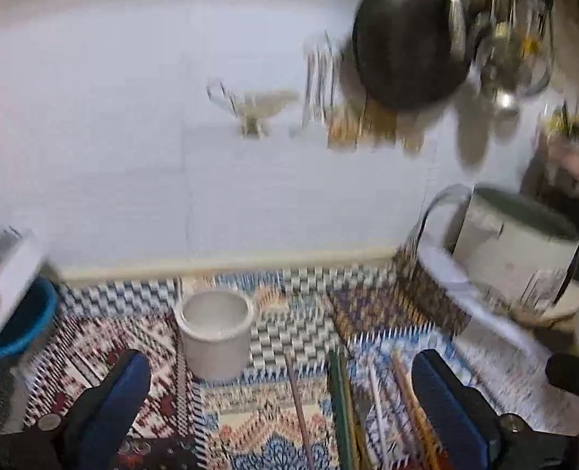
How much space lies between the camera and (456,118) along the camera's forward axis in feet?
1.731

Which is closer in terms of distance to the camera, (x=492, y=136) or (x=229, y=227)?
(x=229, y=227)

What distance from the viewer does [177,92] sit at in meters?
0.393

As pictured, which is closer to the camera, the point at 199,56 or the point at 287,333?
the point at 199,56

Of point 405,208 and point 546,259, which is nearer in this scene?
point 546,259

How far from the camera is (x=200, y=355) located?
0.336 metres

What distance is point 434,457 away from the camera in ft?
0.962

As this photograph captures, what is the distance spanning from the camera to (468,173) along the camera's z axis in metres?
0.597

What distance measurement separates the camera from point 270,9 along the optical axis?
0.372 m

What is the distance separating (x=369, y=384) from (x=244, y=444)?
0.581 ft

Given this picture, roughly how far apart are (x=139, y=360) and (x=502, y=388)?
0.471 metres

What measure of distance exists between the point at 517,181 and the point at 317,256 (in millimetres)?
528

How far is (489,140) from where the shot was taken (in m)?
0.573

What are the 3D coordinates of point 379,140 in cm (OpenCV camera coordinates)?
(14.6, -15.6, 51.1)

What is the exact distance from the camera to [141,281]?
1.605 ft

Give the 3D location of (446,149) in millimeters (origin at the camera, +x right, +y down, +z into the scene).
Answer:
(290, -162, 554)

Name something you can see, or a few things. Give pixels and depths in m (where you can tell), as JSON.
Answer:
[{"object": "chopsticks", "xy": [348, 426], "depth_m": 0.326}, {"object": "white cup", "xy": [216, 326]}]

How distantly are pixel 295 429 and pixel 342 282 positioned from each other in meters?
0.290
